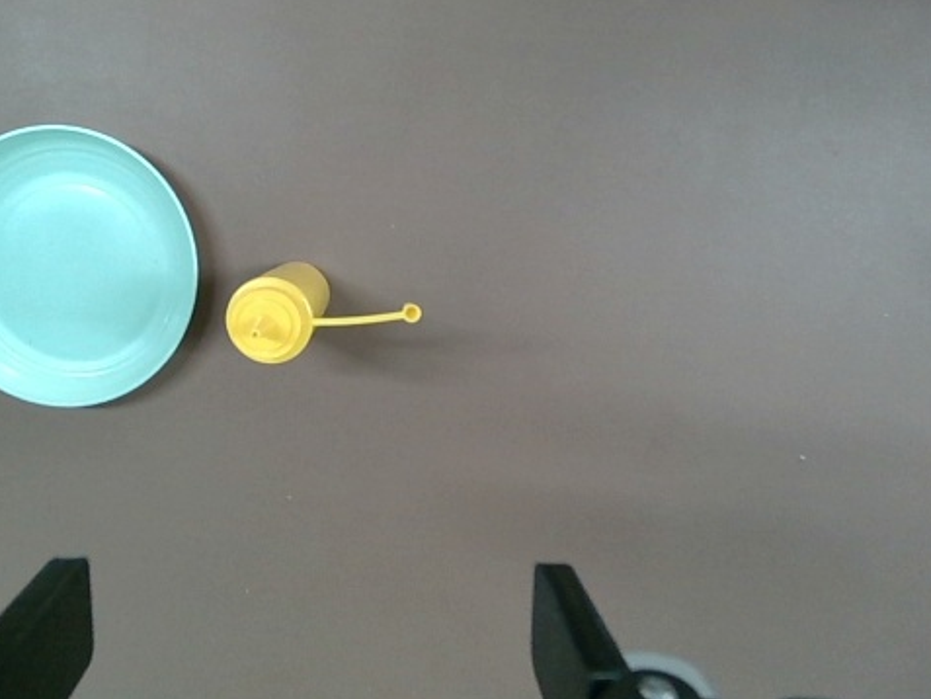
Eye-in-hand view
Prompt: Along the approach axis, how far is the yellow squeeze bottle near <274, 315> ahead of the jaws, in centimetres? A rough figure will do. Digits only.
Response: 24

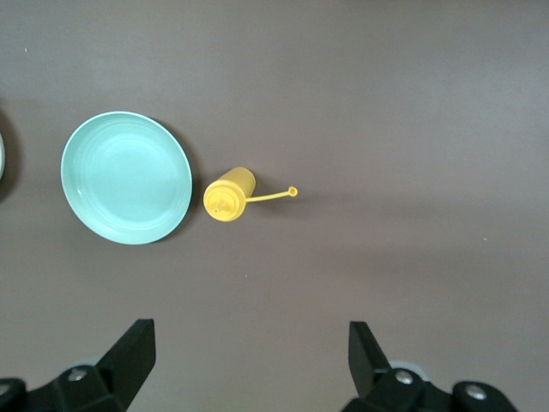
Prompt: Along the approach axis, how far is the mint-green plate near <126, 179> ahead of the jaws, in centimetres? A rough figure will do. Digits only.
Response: 36

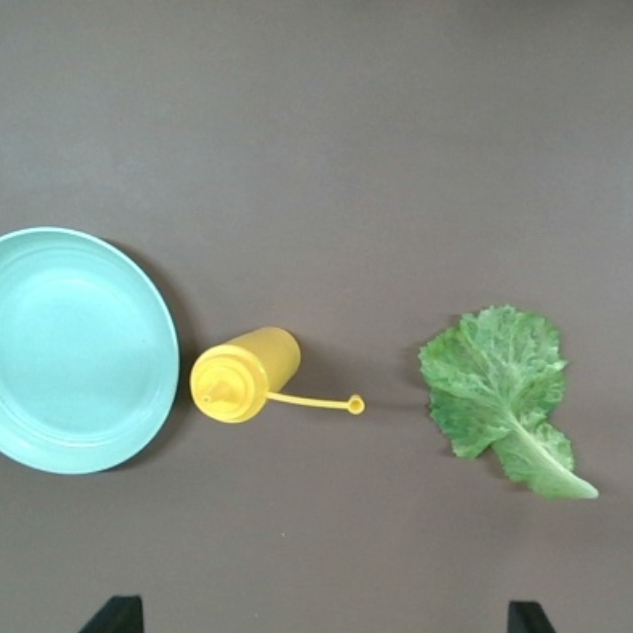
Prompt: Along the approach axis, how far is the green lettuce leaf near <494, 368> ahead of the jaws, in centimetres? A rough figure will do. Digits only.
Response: 33

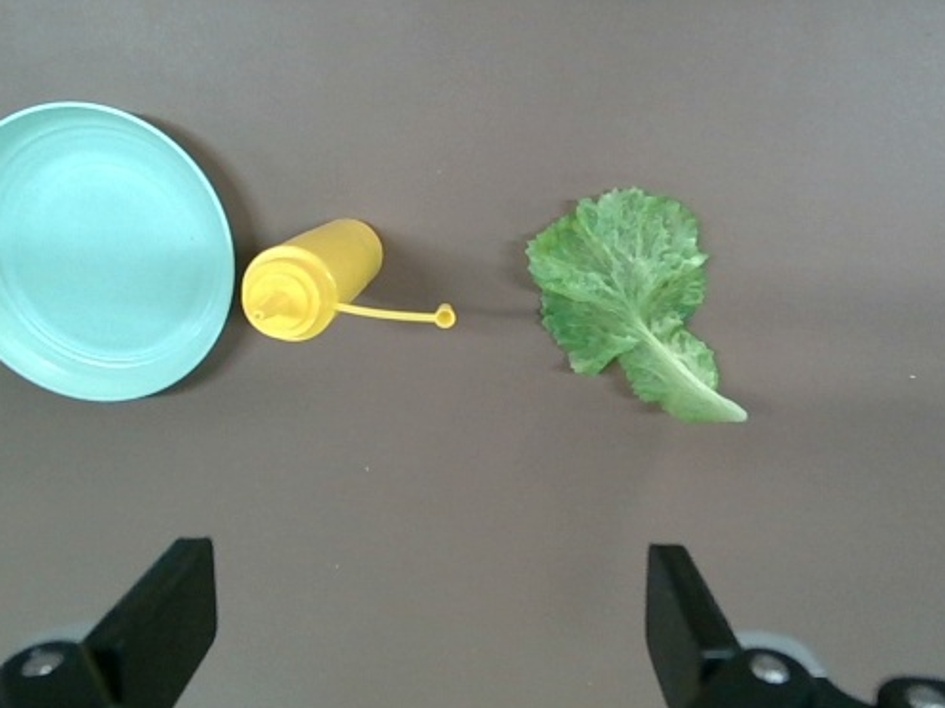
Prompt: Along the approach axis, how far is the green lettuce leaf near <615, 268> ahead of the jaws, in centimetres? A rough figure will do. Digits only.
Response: 31

